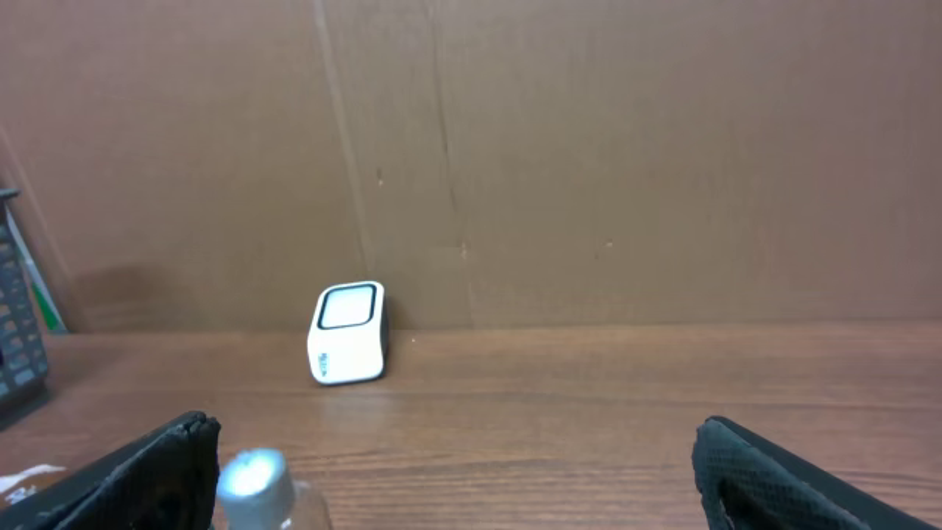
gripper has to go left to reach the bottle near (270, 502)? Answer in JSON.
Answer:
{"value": true}
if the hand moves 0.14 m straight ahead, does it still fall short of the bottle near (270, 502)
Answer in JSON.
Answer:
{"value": false}
